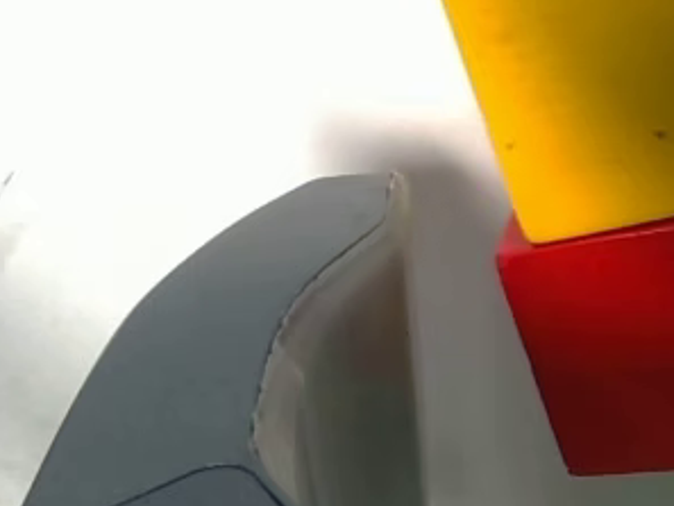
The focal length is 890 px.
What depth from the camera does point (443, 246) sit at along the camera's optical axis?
16.6 cm

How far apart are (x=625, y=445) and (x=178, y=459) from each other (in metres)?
0.073

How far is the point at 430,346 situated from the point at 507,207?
0.036 meters

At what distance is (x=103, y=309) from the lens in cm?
20.5

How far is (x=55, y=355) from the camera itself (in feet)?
0.715

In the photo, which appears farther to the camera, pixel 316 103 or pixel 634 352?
pixel 316 103

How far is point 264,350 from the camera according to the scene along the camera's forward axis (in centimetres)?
9.0

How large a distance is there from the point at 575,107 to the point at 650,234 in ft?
0.062

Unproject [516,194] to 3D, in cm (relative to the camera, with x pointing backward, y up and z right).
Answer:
(-11.3, 0.8, 2.3)

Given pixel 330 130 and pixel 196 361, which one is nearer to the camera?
pixel 196 361

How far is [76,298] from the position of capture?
0.206m

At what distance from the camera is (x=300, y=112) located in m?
0.162

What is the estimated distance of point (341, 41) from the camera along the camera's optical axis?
153 mm

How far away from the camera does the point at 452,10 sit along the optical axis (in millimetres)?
105

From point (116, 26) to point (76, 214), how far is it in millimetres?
45

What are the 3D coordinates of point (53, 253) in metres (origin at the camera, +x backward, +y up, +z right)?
(-0.201, 0.000, -0.063)

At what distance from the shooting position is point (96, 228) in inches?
7.60

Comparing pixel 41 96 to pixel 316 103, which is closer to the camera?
pixel 316 103

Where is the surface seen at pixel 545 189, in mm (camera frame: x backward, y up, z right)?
(-111, 8, 27)

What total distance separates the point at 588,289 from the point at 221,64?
0.082 m

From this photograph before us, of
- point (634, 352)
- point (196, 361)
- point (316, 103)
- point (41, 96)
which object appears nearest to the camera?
point (196, 361)

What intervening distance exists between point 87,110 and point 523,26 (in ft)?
0.341

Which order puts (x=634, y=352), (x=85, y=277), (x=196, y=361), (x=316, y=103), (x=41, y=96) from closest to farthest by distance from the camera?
(x=196, y=361) → (x=634, y=352) → (x=316, y=103) → (x=41, y=96) → (x=85, y=277)
